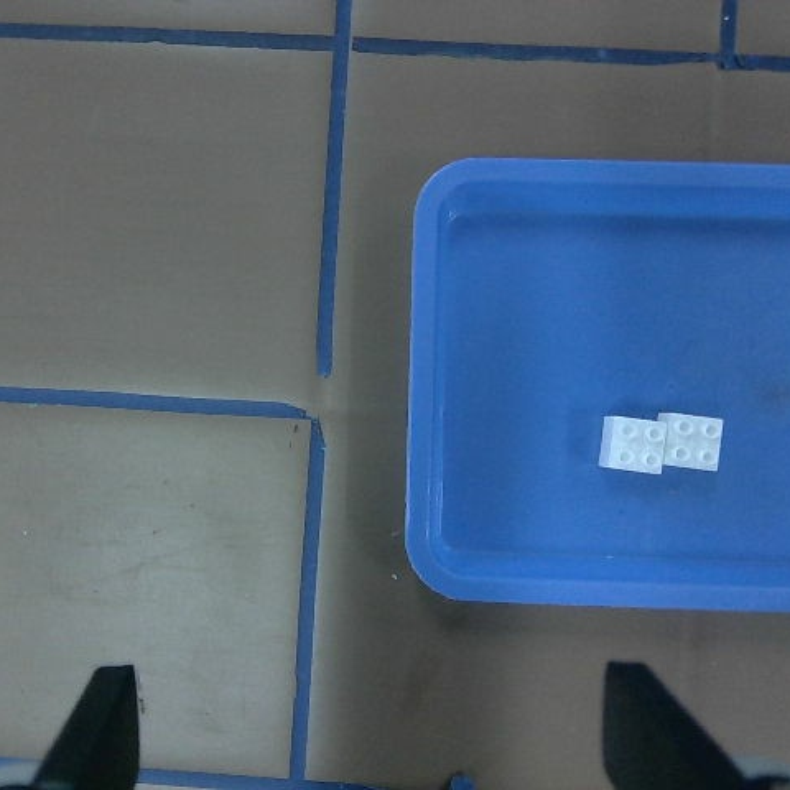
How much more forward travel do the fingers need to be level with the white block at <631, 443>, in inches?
The fingertips would come level with the white block at <631, 443> after a forward move of 12.2 in.

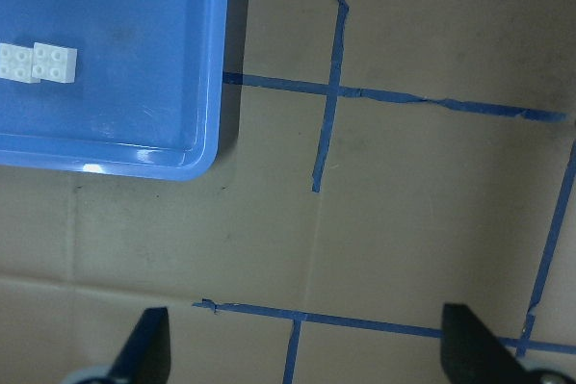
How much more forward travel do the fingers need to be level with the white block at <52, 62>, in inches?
The fingertips would come level with the white block at <52, 62> after a forward move of 10.4 in.

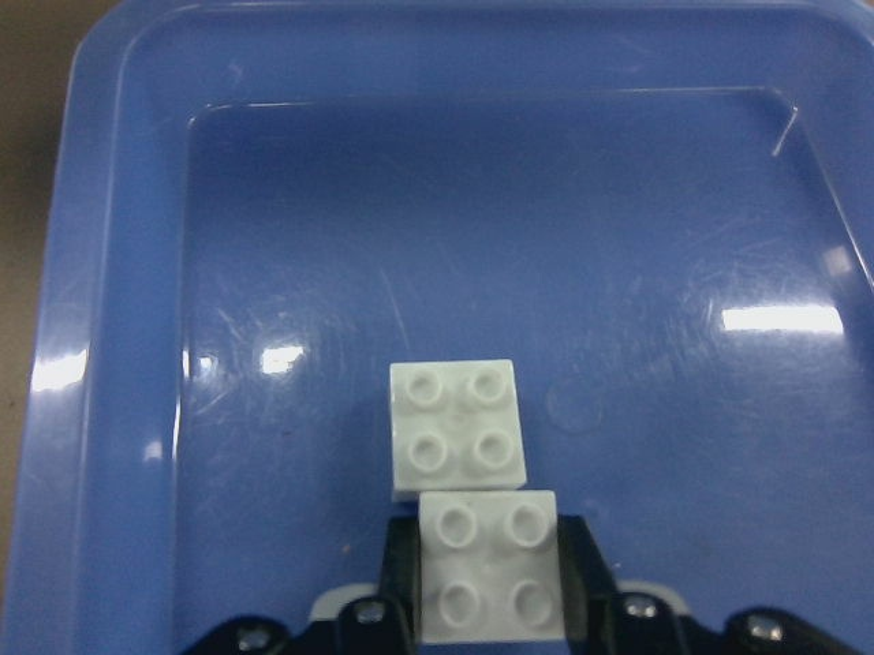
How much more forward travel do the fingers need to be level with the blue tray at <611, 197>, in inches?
The fingertips would come level with the blue tray at <611, 197> after a forward move of 2.5 in.

